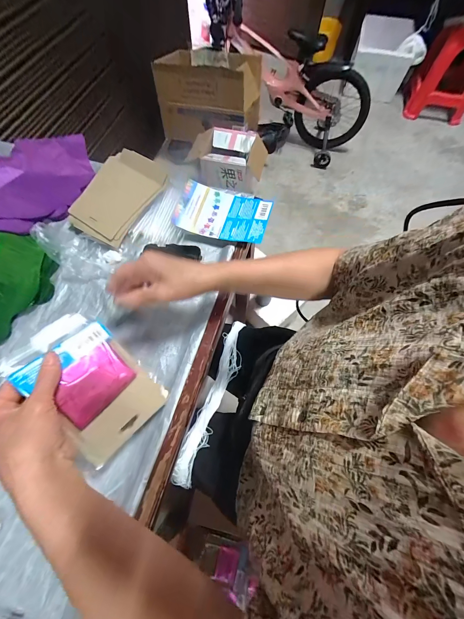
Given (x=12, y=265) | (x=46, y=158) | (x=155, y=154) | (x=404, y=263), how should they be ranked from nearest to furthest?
(x=404, y=263) < (x=12, y=265) < (x=46, y=158) < (x=155, y=154)

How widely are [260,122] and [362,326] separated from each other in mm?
1910

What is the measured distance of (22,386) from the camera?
28.6 cm

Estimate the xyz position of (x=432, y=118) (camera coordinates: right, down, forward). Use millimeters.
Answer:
(1545, -1473, 1936)

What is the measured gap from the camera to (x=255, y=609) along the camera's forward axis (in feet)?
0.68

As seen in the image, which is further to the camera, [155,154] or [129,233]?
[155,154]

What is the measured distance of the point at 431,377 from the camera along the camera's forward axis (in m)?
0.17

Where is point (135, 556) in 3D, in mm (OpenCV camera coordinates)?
(-86, 220, 223)

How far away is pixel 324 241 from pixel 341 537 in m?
1.41

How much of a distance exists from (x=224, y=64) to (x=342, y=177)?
1014 mm

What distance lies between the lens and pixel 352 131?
1694 millimetres

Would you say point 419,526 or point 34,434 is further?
point 34,434

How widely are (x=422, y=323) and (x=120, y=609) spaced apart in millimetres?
332

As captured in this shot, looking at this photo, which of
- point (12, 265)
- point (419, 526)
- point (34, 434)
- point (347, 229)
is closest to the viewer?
point (419, 526)

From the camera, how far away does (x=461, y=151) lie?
1.80m

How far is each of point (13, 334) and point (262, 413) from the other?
439 millimetres

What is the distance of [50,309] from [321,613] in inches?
20.56

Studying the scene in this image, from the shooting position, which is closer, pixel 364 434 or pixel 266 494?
pixel 364 434

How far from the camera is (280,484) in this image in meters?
0.25

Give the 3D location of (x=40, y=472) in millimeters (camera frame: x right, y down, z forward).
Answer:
(-173, 147, 226)

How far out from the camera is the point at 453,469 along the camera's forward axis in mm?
137

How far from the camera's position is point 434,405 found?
0.16 meters

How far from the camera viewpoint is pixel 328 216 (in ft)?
4.90
